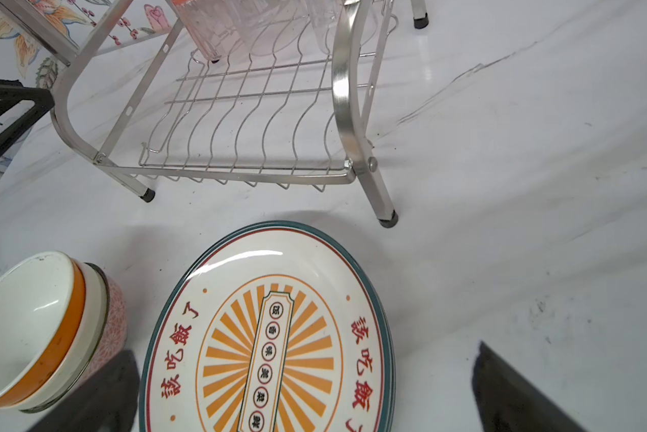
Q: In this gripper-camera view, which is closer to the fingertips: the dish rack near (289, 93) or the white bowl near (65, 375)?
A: The white bowl.
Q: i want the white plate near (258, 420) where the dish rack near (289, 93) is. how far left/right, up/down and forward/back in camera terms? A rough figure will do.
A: Right by 1 inch / up by 10 inches / forward by 7 inches.
